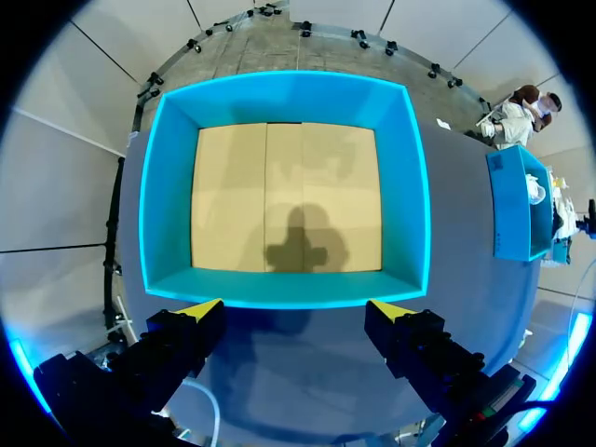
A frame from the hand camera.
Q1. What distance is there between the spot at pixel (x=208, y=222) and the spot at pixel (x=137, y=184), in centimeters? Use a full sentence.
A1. The actual distance between the spot at pixel (x=208, y=222) and the spot at pixel (x=137, y=184) is close to 22.5 centimeters.

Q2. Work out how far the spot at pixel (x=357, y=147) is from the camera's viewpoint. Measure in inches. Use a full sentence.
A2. The spot at pixel (x=357, y=147) has a depth from the camera of 13.4 inches.

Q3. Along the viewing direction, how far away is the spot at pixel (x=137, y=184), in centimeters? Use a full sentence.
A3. The z-distance from the camera to the spot at pixel (x=137, y=184) is 33.9 centimeters.

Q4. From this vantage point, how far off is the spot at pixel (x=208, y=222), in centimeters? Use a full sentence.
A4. Looking through the camera, the spot at pixel (x=208, y=222) is about 33.8 centimeters away.

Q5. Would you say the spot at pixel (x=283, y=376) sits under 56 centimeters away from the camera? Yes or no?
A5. Yes

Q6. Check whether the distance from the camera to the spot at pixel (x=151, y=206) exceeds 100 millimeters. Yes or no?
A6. Yes

